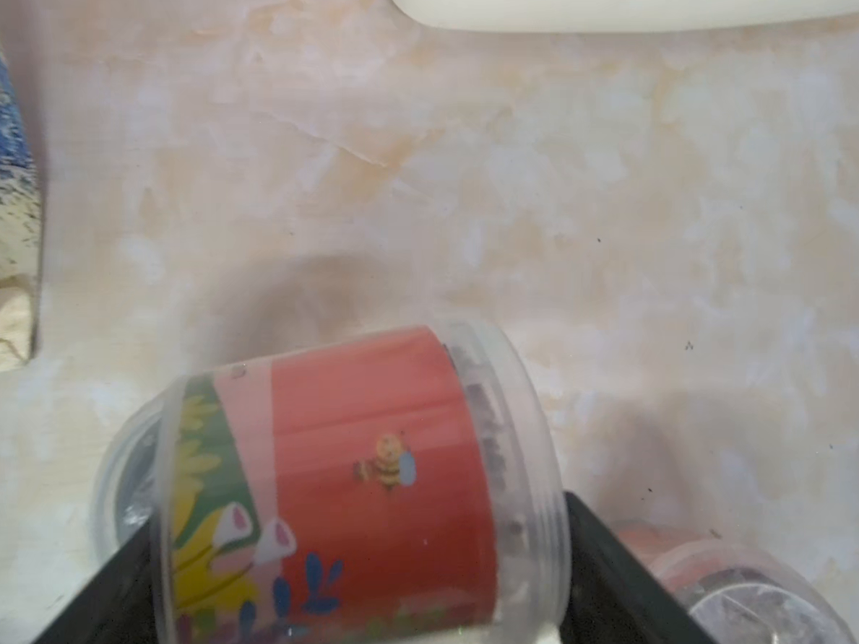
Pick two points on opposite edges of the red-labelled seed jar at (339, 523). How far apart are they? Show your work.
True span ≈ 6.4 cm
Endpoints: (159, 561), (560, 477)
Span in the image = √((560 − 159)² + (561 − 477)²) = 410 px
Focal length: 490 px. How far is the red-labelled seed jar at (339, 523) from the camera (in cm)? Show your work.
Depth = focal length × true span / span in the image = 490 × 6.4 / 410 = 7.6 cm
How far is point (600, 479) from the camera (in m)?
0.22
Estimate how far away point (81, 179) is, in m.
0.23
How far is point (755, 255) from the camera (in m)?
0.25
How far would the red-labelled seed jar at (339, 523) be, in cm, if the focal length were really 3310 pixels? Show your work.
Depth = focal length × true span / span in the image = 3310 × 6.4 / 410 = 51.7 cm
